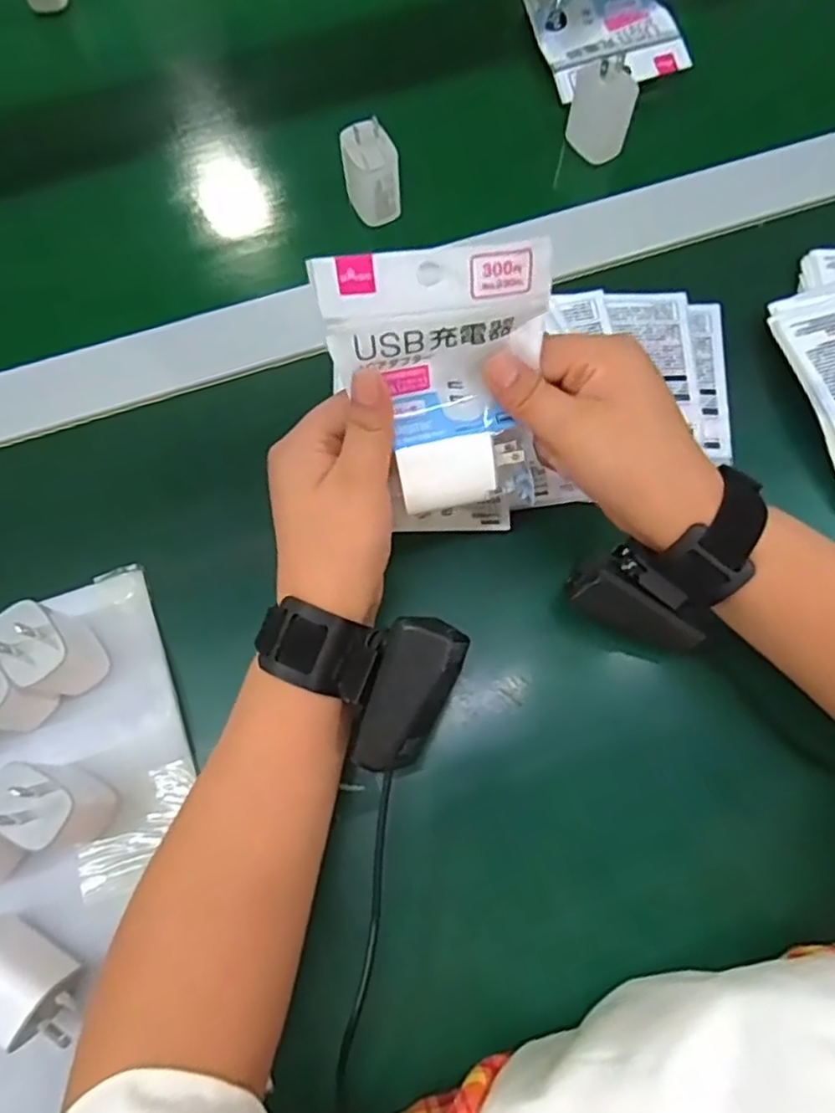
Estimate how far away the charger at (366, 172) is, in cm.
44.9
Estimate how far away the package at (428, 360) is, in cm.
30.4
